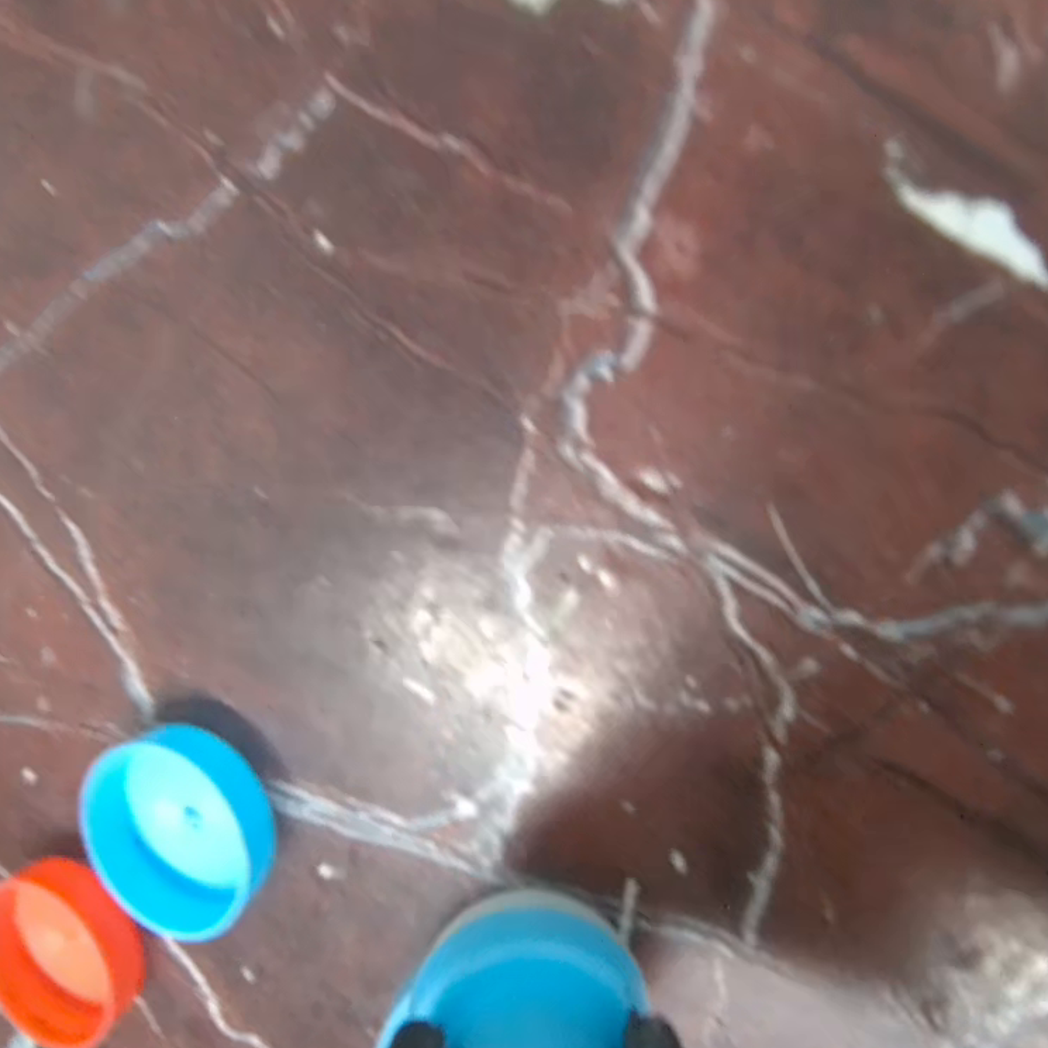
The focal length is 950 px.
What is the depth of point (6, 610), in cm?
13.9
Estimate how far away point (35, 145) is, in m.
0.119
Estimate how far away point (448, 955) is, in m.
0.099
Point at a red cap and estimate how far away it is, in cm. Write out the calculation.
Pixel: (57, 947)
Edges: (1, 882), (112, 1025)
Size in the image = sqrt((112 - 1)^2 + (1025 - 882)^2) = 181 px
Physical size: about 2.7 cm
Depth = focal length * physical size / size in the image = 950 * 2.7 / 181 = 14.2 cm
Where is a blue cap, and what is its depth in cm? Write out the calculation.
Pixel: (178, 824)
Edges: (134, 739), (229, 928)
Size in the image = sqrt((229 - 134)^2 + (928 - 739)^2) = 212 px
Physical size: about 2.7 cm
Depth = focal length * physical size / size in the image = 950 * 2.7 / 212 = 12.1 cm
